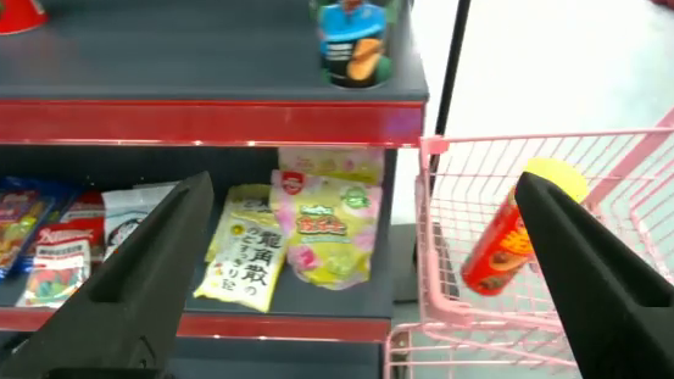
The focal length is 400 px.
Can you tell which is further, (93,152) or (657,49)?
(657,49)

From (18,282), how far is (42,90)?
52.0 centimetres

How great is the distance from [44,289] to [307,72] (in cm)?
63.7

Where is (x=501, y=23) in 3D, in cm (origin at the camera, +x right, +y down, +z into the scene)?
(99.8, -100.9, 246.5)

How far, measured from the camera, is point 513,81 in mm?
2111

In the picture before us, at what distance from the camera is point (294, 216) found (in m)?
0.622

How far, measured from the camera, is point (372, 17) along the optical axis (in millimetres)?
313

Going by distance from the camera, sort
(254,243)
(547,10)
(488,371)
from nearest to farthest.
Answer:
(254,243) → (488,371) → (547,10)

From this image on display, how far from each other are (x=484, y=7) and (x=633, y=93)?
1011 mm

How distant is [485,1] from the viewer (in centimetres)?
261.6

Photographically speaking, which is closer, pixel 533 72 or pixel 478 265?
pixel 478 265

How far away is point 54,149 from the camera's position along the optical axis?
2.629 ft

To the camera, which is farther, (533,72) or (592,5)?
(592,5)

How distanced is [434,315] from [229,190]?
21.14 inches

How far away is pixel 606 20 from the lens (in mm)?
2518

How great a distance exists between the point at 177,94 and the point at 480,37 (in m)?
2.375

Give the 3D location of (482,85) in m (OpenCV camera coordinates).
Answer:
(0.743, -0.532, 2.079)

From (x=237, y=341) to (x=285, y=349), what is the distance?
132mm

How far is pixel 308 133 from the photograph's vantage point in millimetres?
358

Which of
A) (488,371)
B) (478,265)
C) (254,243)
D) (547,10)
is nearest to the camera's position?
(478,265)

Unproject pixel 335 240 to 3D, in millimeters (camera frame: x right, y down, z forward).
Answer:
(-4, 82, 624)

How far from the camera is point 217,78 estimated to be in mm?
368

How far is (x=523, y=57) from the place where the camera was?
2.245 m
